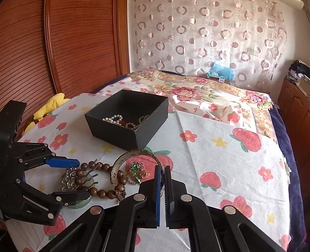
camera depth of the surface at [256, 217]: 129 mm
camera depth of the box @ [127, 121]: 325 mm
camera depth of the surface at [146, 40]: 1908 mm
